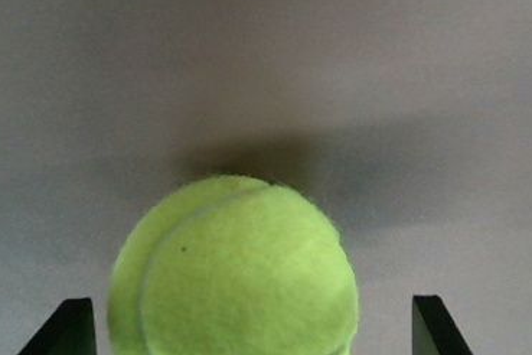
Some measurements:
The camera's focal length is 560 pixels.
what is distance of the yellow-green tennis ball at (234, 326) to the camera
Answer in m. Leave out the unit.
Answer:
0.123
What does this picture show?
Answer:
It shows a close view of a yellow-green tennis ball on a plain gray surface, between the dark fingertips of a gripper.
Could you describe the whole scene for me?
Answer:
A fuzzy yellow-green tennis ball with a pale curved seam sits on a plain grayish surface, with soft shadows around it. Two dark gripper fingers poke in at the bottom, one on either side of the ball.
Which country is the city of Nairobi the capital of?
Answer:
Nairobi is the capital of Kenya.
